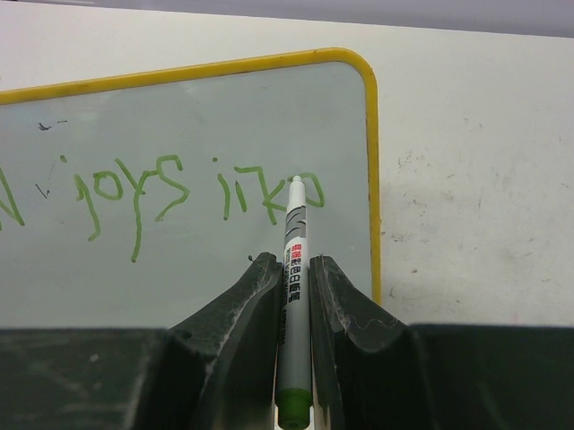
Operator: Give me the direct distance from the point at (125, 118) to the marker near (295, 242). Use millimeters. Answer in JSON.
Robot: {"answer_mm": 117}
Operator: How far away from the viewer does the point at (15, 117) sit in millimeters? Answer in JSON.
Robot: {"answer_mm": 203}
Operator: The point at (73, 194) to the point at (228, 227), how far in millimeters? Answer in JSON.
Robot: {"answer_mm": 90}
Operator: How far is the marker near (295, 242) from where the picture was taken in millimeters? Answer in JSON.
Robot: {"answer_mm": 148}
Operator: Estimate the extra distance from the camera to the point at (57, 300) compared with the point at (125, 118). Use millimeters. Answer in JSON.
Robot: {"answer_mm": 71}
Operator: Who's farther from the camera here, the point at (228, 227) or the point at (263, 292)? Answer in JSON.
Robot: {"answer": "point at (228, 227)"}
